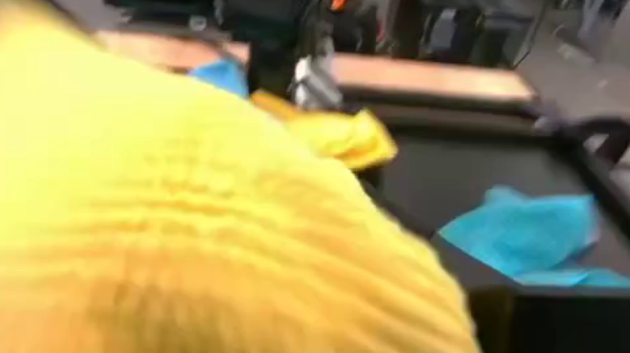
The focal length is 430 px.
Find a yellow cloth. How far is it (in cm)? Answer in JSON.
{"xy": [350, 139], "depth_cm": 40.8}
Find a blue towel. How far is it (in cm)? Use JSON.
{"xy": [520, 233], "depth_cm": 33.3}
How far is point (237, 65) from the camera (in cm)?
48.6
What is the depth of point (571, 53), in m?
3.00
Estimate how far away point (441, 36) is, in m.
2.03
